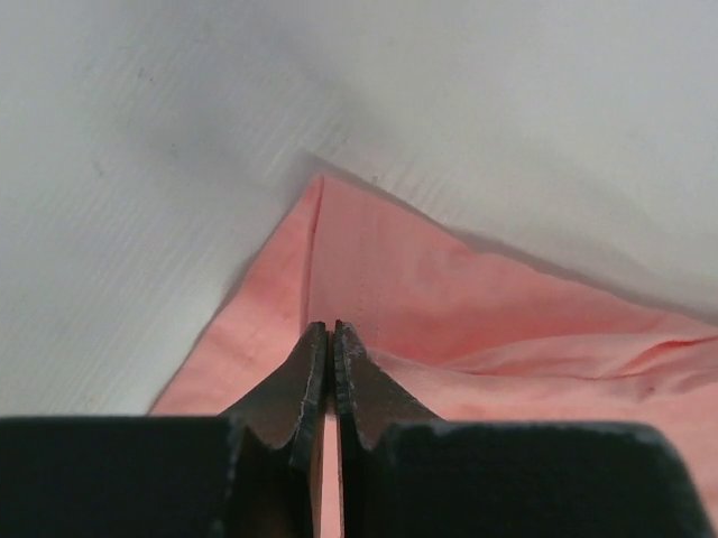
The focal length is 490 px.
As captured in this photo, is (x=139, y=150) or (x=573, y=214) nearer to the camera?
(x=139, y=150)

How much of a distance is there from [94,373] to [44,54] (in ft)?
0.434

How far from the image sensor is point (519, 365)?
0.244 meters

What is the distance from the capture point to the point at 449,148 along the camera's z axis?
20.6 cm

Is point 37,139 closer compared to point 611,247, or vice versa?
point 37,139

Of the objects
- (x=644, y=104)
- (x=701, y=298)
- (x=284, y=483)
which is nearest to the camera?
(x=284, y=483)

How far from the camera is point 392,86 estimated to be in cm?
19.4

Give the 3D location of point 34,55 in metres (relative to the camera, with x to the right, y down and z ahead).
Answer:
(-0.116, -0.077, 0.169)

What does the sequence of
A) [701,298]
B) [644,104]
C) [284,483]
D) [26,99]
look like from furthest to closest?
[701,298], [644,104], [26,99], [284,483]

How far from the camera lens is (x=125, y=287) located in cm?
20.3

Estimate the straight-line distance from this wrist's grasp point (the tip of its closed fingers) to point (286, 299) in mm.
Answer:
69

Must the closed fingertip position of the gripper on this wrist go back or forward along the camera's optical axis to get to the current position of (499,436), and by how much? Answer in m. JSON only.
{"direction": "back", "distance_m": 0.115}

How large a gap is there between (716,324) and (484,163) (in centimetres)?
16.2

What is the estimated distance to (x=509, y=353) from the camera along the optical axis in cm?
24.1

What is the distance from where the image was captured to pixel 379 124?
19.8 centimetres

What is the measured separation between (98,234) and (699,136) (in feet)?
0.869

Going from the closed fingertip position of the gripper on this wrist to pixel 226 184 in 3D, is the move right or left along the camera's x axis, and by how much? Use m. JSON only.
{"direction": "left", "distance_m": 0.045}

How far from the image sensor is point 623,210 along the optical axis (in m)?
0.230

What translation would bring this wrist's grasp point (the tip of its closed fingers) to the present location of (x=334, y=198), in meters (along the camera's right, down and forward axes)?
(-0.002, -0.049, 0.056)

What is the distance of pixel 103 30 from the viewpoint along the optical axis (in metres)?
0.170

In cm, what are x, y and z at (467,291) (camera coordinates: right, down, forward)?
(4.9, 1.0, 22.8)

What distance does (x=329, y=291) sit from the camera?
21.6 cm

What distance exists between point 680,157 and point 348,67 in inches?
6.17

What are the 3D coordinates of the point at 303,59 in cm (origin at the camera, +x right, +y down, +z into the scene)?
(-2.2, -7.9, 18.5)

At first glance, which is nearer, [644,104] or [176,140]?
[176,140]

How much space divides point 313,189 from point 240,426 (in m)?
0.173

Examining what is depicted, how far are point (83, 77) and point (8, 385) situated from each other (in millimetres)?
138
